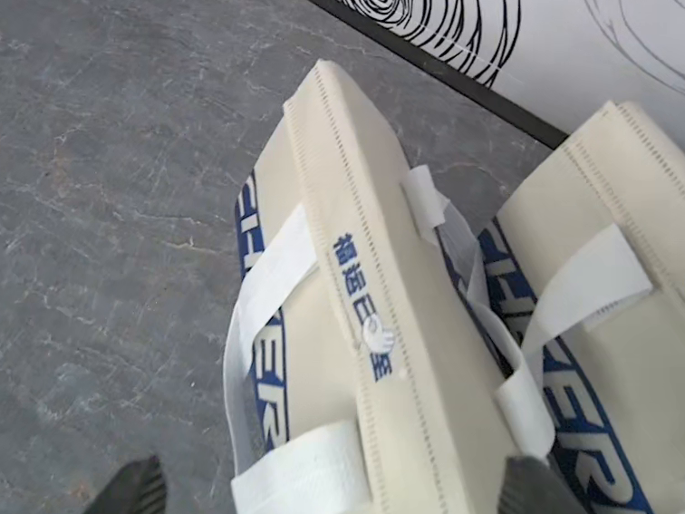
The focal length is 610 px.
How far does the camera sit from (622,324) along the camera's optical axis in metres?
0.265

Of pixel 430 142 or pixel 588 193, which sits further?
pixel 430 142

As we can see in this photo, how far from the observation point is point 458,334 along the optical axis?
233mm

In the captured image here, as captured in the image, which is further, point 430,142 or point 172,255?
point 430,142

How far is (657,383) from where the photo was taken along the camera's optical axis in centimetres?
25.7

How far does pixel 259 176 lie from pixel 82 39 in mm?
401

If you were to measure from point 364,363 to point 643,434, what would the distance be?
0.124 meters

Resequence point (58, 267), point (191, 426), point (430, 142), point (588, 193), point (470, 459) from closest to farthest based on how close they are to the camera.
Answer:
point (470, 459), point (588, 193), point (191, 426), point (58, 267), point (430, 142)

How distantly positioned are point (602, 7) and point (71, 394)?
0.492 meters

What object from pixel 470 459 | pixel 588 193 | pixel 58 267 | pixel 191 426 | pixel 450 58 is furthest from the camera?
pixel 450 58

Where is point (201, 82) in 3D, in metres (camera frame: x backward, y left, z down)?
(-0.570, 0.138, -0.159)

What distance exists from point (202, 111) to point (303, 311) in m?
0.348

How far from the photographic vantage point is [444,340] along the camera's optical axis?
0.222 meters

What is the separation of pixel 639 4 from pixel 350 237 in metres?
0.353

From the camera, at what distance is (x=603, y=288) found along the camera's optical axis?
0.798 feet

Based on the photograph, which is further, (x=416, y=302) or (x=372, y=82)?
(x=372, y=82)

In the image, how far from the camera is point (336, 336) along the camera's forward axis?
0.806ft

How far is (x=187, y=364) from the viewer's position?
47.3 cm

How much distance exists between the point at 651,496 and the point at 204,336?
31.7 cm

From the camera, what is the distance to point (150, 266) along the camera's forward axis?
0.500 metres

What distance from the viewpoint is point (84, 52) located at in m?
0.585

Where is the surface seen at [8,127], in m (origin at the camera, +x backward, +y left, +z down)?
(-0.549, 0.311, -0.114)

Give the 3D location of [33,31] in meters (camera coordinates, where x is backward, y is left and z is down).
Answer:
(-0.594, 0.320, -0.218)
